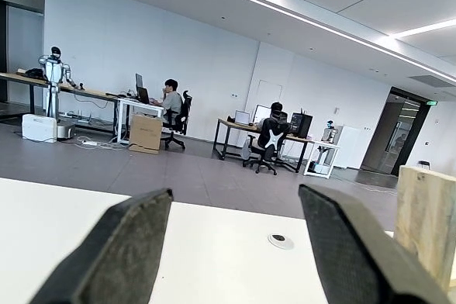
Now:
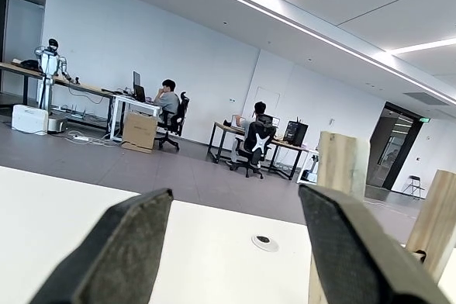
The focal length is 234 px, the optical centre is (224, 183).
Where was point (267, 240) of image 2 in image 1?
[283, 239]
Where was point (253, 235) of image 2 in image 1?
[268, 234]
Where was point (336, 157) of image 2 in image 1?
moved
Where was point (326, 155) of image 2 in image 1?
moved
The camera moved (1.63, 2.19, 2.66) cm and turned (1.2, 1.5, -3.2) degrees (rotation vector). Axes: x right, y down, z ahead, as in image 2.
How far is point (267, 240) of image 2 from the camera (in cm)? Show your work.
Same point in image 1: (283, 239)
Lens distortion: small
With the camera's turn undone = (283, 239) rotated by (-1.2, -1.5, 3.2) degrees = (273, 247)
Parallax in y = 247 - 240 = 7 px, too small to triangulate
Depth ≈ 53.7 cm
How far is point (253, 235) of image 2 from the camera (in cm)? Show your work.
Same point in image 1: (268, 234)
Lens distortion: small
With the camera's turn undone = (268, 234) rotated by (-1.2, -1.5, 3.2) degrees = (259, 241)
Parallax in x = 259 - 253 = 6 px, too small to triangulate
Depth ≈ 54.0 cm
